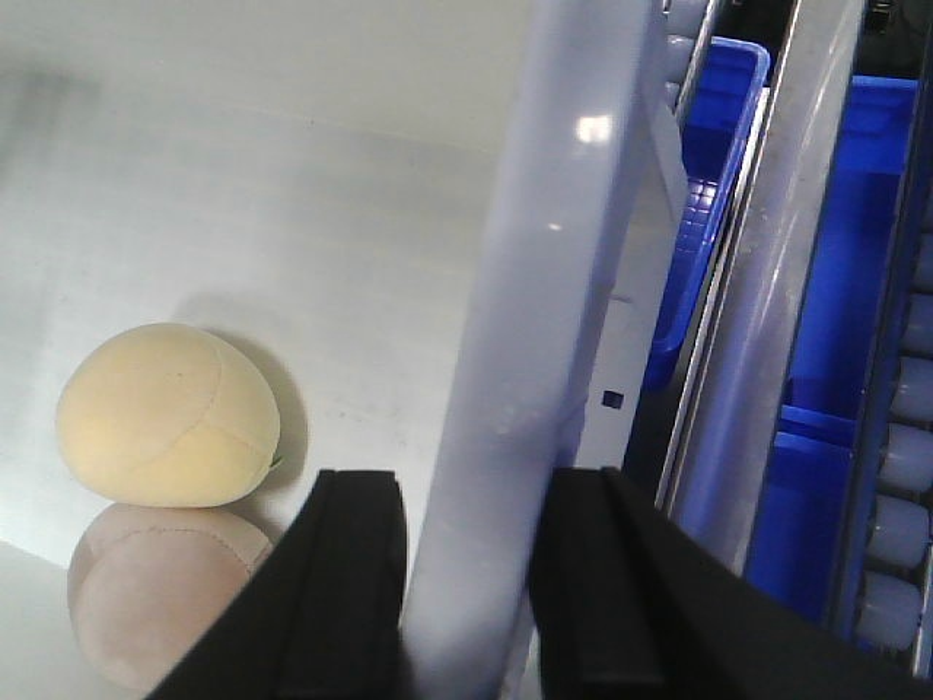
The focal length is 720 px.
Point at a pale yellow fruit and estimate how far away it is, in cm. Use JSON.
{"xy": [166, 414], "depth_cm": 27.3}
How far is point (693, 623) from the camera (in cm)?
7.2
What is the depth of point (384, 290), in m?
0.334
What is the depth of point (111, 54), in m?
0.327
